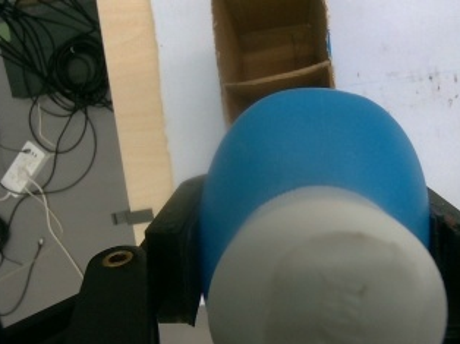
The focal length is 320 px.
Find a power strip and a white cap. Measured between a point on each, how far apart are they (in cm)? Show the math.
Power strip: pixel (21, 167), depth ≈ 120.2 cm
White cap: pixel (324, 270), depth ≈ 5.3 cm
Offset across the image ≈ 95.3 cm
Depth offset = 120.2 − 5.3 = 114.9 cm
Straight-line distance = √(offset across the image² + depth offset²) = √(95.3² + 114.9²) = 149.3 cm
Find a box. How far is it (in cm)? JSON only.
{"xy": [273, 50], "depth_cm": 43.1}
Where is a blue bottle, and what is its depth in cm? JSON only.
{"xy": [317, 167], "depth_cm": 7.2}
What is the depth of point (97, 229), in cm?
120.1
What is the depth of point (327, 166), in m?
0.073
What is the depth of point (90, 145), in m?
1.165
